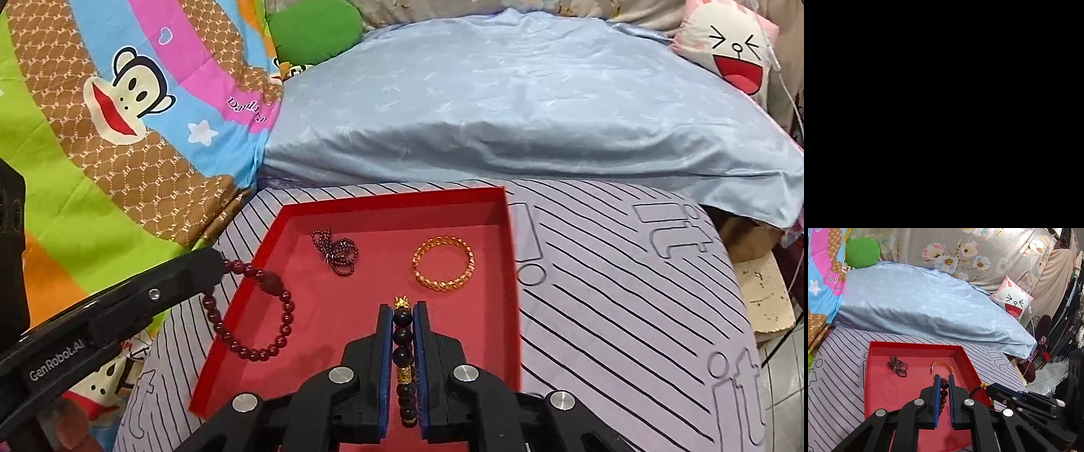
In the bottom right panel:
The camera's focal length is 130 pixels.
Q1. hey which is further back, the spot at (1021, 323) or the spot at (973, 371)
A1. the spot at (1021, 323)

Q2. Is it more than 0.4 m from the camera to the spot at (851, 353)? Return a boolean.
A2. false

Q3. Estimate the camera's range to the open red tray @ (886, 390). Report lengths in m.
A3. 0.222 m

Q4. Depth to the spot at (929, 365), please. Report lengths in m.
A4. 0.317 m

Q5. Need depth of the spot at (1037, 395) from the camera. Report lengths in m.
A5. 0.142 m

